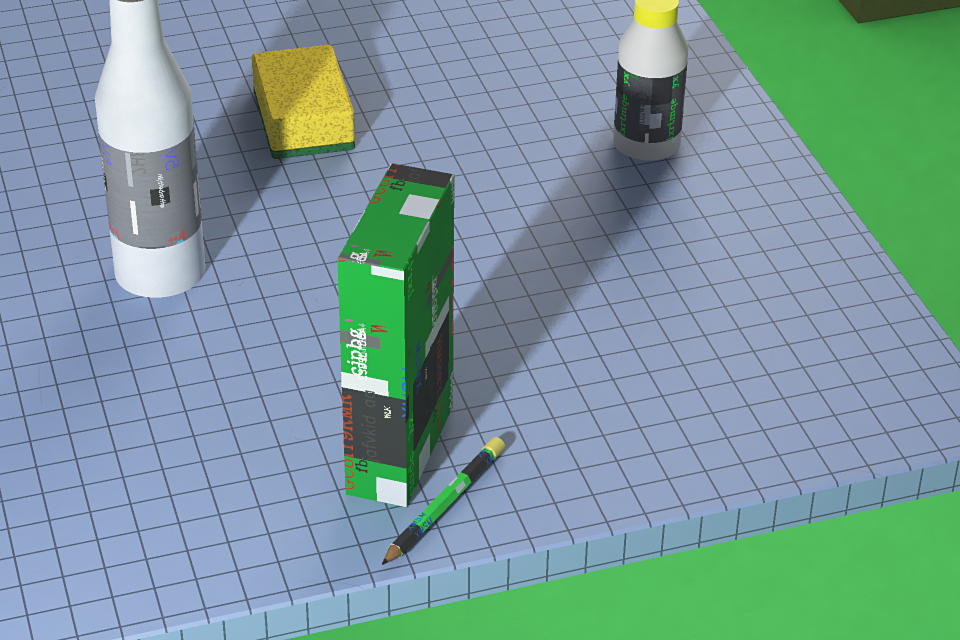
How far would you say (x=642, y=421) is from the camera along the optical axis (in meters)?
1.390

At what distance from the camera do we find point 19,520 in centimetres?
131.6

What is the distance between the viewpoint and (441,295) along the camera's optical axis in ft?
4.303

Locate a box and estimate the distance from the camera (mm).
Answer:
(397,332), 1245 mm

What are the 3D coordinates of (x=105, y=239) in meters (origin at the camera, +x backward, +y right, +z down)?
(-1.527, -0.253, -0.054)

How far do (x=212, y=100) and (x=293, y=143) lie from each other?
9.8 cm

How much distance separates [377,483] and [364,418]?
4.9 cm

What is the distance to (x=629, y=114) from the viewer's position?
158.9 cm

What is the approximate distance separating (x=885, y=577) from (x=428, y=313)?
3.890 feet

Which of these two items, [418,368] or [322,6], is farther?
[322,6]

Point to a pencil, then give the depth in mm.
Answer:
(444,499), 1320 mm

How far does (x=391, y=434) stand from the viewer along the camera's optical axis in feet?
4.245

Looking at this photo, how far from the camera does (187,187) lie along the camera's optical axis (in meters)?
1.440

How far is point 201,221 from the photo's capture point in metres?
1.479

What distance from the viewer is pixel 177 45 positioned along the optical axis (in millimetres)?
1718

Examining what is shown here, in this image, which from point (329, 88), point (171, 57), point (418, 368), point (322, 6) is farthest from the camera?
point (322, 6)

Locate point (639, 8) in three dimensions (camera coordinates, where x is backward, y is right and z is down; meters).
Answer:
(-1.546, 0.109, -0.213)

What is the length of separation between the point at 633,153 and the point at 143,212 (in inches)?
14.51

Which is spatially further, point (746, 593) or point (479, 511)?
point (746, 593)
